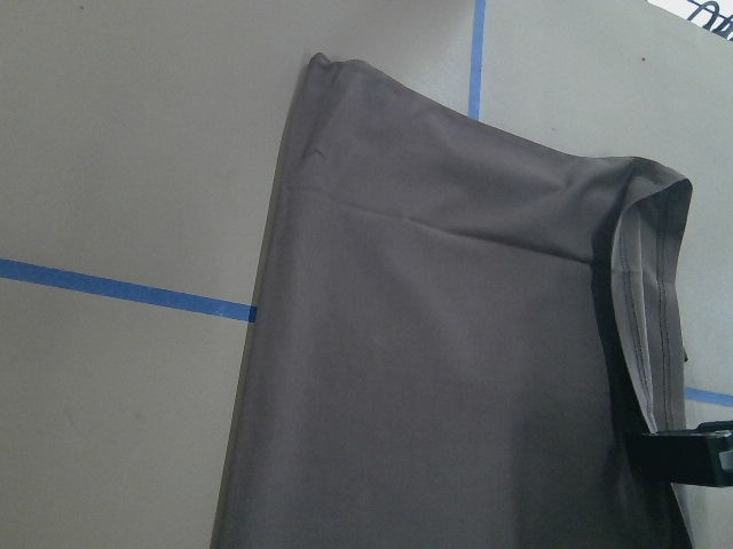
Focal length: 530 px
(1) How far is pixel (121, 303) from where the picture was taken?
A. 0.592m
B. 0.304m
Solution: B.
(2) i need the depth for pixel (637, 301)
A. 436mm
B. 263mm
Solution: A.
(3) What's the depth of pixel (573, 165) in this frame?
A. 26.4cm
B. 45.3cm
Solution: B.
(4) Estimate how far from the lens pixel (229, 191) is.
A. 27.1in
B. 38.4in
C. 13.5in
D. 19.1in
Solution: C.
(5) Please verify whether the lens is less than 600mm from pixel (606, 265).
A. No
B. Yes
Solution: B.
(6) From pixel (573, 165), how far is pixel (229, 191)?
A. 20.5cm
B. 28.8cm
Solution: B.
